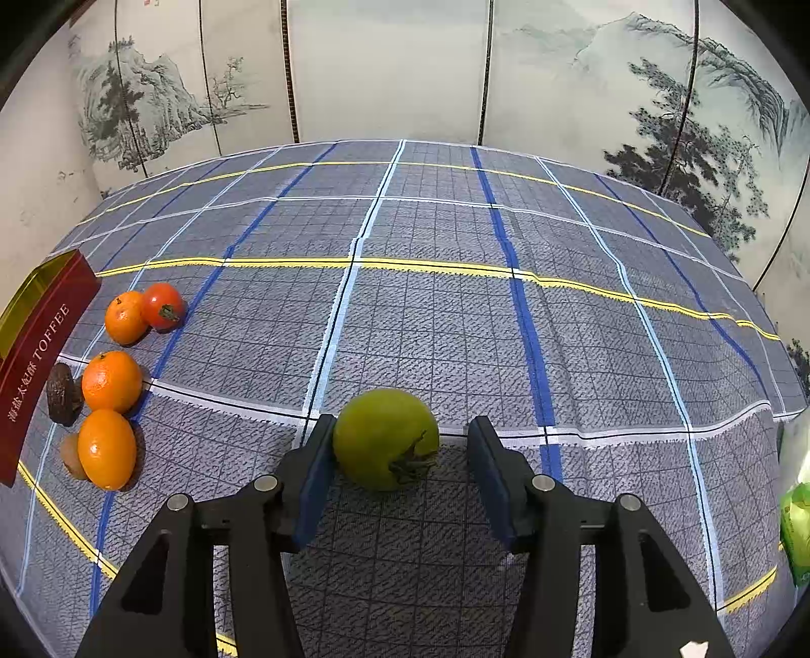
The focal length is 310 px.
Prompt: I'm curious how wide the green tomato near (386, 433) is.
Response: About 36 mm

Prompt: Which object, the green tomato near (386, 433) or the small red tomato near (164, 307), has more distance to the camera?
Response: The small red tomato

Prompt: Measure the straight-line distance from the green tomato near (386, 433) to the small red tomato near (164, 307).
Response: About 158 mm

